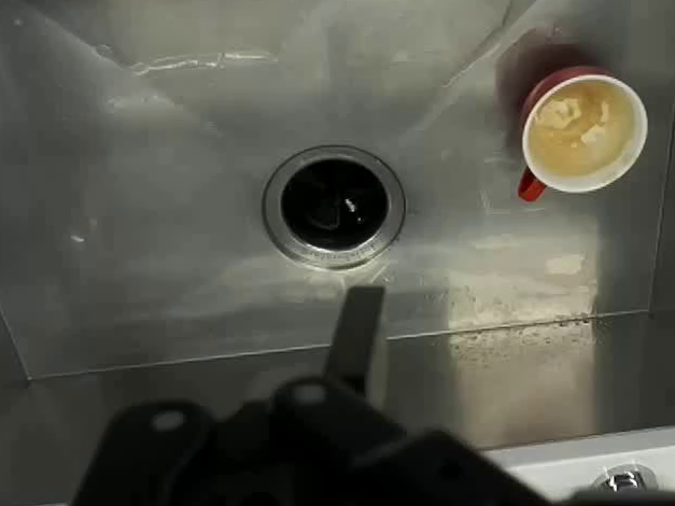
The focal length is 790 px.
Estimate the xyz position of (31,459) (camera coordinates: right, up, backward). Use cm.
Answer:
(-23.5, -16.0, -66.1)

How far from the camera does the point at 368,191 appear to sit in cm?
65.2

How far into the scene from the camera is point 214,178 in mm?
645

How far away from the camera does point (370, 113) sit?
2.011ft

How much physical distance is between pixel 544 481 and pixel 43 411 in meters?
0.42

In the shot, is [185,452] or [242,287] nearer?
[185,452]

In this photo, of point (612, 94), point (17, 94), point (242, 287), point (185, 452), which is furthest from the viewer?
point (242, 287)

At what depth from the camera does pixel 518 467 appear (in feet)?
1.95

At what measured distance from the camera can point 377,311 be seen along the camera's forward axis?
0.477 feet

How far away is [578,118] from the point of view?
1.979 feet

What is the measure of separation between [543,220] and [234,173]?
262 millimetres

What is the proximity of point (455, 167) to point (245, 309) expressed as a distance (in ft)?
0.74

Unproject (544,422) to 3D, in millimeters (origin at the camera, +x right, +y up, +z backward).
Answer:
(167, -138, -628)

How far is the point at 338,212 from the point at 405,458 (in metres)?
0.57

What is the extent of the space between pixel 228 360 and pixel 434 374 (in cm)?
18.8

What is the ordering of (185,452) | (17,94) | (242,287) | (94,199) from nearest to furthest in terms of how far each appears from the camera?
(185,452)
(17,94)
(94,199)
(242,287)

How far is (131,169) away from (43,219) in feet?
0.28

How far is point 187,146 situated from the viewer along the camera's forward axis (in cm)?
63.1

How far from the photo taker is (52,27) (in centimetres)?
57.8

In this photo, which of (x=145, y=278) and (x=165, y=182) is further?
(x=145, y=278)

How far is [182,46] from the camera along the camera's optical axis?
23.02 inches

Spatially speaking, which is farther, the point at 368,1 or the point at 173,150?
the point at 173,150

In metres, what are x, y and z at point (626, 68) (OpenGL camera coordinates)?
(0.225, 0.145, -0.590)
